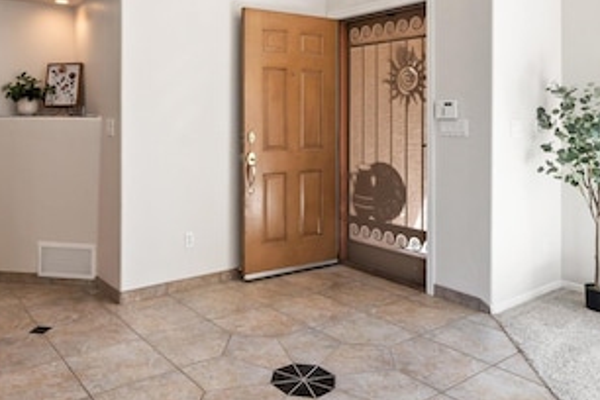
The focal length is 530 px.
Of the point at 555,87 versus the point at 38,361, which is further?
the point at 555,87

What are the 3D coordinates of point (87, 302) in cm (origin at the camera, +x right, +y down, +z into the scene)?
(-152, 71, 373)

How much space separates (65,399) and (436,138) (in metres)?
2.79

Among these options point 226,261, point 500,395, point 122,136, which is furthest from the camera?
point 226,261

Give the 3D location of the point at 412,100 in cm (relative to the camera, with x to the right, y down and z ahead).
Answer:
(84, -78, 404)

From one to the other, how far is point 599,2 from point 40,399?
431 cm

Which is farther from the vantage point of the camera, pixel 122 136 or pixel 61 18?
pixel 61 18

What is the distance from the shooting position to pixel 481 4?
345 cm

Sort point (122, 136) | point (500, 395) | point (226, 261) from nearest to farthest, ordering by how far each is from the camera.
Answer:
point (500, 395) < point (122, 136) < point (226, 261)

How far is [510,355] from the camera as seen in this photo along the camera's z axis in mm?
3099

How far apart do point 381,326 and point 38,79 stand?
341 centimetres

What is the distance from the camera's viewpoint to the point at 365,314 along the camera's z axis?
362cm

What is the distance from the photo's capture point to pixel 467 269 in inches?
148

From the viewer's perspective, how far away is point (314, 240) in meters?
4.52

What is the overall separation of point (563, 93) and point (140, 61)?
2.98 metres

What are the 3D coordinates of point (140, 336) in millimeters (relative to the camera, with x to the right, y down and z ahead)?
(-965, 788, 3190)

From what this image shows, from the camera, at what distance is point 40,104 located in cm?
423

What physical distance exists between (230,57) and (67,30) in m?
1.59

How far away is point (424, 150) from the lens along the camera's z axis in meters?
4.00

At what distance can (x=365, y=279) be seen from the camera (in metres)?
4.36

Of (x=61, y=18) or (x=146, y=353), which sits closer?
(x=146, y=353)

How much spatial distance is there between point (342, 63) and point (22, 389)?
3.33 meters

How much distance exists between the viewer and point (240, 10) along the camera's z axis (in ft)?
13.0
